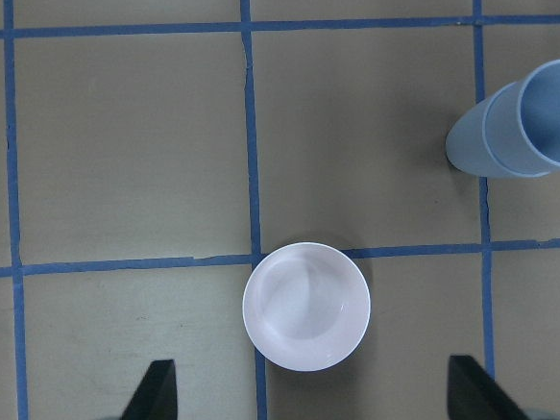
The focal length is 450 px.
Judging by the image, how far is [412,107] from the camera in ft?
1.511

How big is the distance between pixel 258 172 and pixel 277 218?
0.166ft

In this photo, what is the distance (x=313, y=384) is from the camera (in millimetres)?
464

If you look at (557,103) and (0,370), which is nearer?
(557,103)

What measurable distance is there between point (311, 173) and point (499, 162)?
17.3cm

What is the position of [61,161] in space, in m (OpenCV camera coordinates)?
(-0.219, -0.048, 0.449)

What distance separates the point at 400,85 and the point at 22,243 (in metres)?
0.415

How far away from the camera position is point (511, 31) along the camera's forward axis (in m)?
0.462

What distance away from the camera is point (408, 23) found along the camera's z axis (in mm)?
457

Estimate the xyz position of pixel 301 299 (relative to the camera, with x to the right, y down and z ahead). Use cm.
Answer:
(2.1, 9.0, 45.6)

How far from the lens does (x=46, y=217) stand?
45.1 cm

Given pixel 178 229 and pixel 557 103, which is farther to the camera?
pixel 178 229

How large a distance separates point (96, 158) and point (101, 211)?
0.054 m

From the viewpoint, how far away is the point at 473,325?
467 millimetres

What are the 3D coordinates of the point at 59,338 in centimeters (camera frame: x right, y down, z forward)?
(-22.2, 13.0, 45.3)

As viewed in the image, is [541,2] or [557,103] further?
[541,2]

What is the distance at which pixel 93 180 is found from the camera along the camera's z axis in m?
0.451

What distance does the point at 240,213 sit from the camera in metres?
0.458

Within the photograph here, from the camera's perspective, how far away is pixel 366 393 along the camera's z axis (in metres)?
0.465

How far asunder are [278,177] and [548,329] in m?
0.325

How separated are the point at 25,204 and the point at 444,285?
434 millimetres
